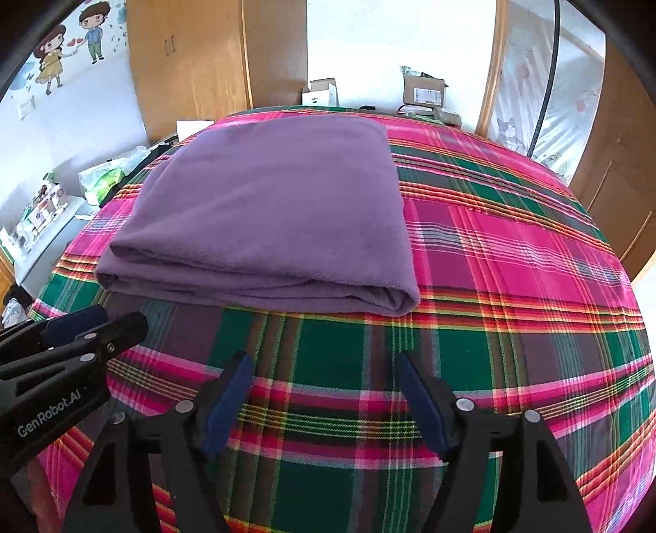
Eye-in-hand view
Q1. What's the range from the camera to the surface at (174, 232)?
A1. Somewhere near 13.1 cm.

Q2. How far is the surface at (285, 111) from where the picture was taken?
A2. Close to 40.7 cm.

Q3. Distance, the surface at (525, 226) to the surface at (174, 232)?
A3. approx 31.6 cm

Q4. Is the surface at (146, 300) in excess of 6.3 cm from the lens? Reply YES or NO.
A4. YES

